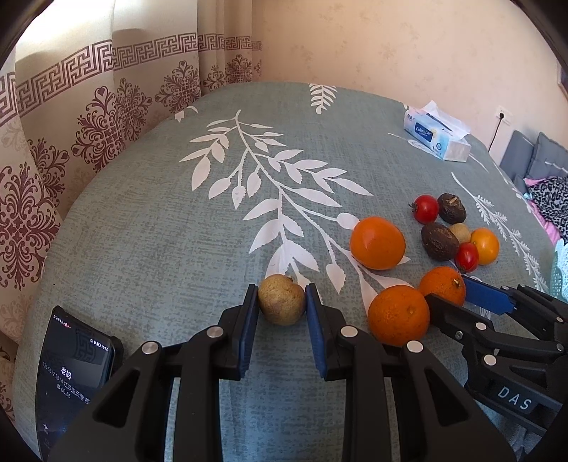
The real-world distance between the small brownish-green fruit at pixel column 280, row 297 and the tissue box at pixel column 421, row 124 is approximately 40.4 centimeters.
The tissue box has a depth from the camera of 30.6 centimeters.
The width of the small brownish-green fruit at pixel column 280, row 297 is 2.4 centimeters.
